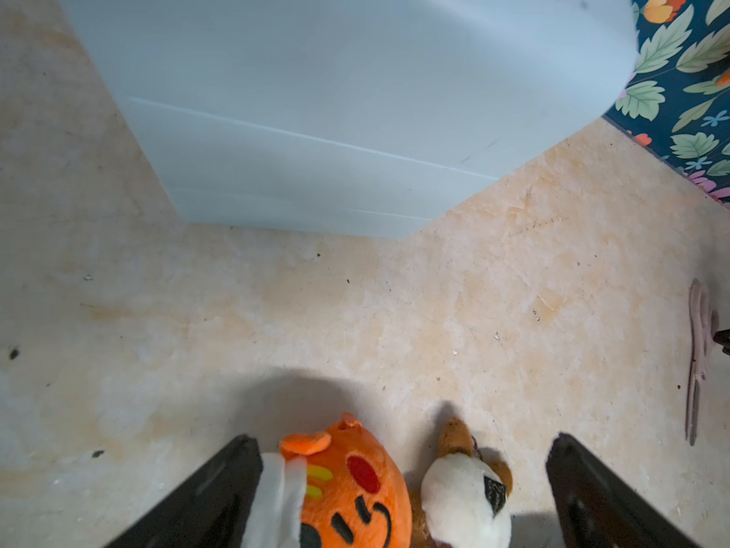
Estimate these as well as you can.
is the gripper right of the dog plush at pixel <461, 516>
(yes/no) No.
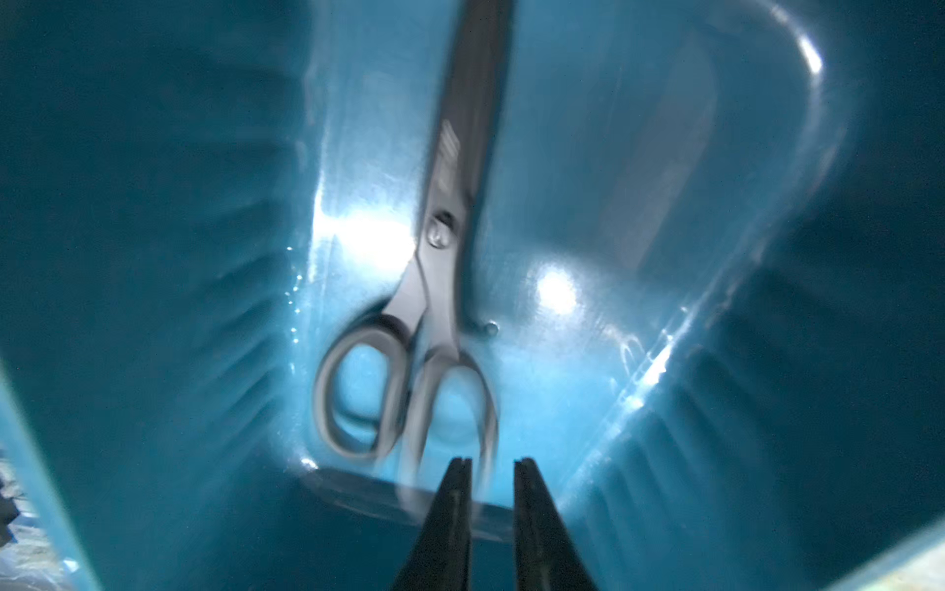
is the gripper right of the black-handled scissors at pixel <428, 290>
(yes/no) Yes.
